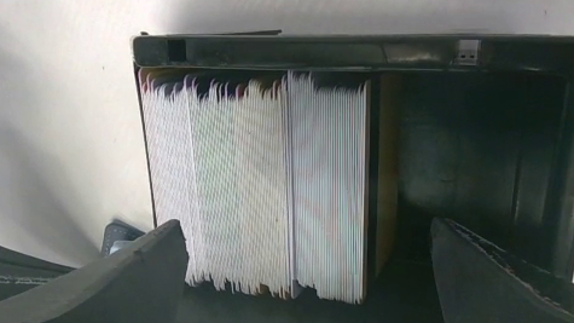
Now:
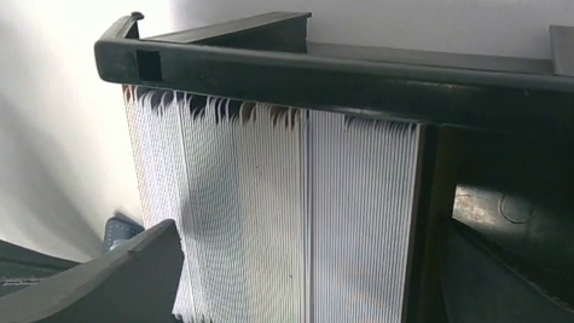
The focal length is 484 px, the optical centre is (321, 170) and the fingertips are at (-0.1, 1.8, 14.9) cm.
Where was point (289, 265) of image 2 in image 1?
[275, 212]
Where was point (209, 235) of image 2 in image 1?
[210, 197]
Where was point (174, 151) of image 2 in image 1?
[183, 132]
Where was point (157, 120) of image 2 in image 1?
[169, 106]
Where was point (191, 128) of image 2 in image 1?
[197, 110]
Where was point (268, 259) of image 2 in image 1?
[258, 210]
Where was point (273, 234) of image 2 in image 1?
[262, 187]
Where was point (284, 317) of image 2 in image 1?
[271, 260]
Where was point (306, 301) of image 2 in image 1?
[289, 242]
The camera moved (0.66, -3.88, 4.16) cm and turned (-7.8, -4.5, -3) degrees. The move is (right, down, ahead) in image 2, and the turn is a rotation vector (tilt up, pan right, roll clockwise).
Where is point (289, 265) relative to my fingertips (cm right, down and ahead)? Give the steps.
Same point in image 1: (275, 212)
Lens distortion: small
Without the rotation = (275, 212) rotated by (7.8, 4.5, 3) degrees = (313, 144)
Shift in y = 144 - 265 = -121 px
Pixels from centre = 144 - 170 = -26 px
Depth = (focal length · move down - pixels from centre · move ahead) / shift = (484 · (-3.88) - (-26) · 4.16) / (-121) = (-1877.92 - (-108.16)) / (-121) = -1769.76 / (-121) = 14.6 cm
Right of the camera = (x - centre x) · depth / focal length = (289 - 321) · 14.6 / 484 = -1.0 cm
Down from the camera = (y - centre y) · depth / focal length = (265 - 170) · 14.6 / 484 = 2.9 cm
Offset = (right, down, depth) - fingertips = (-1.0, 2.9, 14.6) - (-0.1, 1.8, 14.9) = (-0.9, 1.1, -0.3) cm
Would the fingertips close on that exact spot? yes
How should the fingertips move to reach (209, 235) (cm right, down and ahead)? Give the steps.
Same point in image 1: (210, 197)
Lens distortion: small
Without the rotation = (210, 197) rotated by (7.8, 4.5, 3) degrees = (250, 126)
Shift in y = 126 - 235 = -109 px
Pixels from centre = 126 - 170 = -44 px
Depth = (focal length · move down - pixels from centre · move ahead) / shift = (484 · (-3.88) - (-44) · 4.16) / (-109) = (-1877.92 - (-183.04)) / (-109) = -1694.88 / (-109) = 15.5 cm
Right of the camera = (x - centre x) · depth / focal length = (209 - 321) · 15.5 / 484 = -3.6 cm
Down from the camera = (y - centre y) · depth / focal length = (235 - 170) · 15.5 / 484 = 2.1 cm
Offset = (right, down, depth) - fingertips = (-3.6, 2.1, 15.5) - (-0.1, 1.8, 14.9) = (-3.5, 0.3, 0.6) cm
Would the fingertips close on that exact spot? maybe
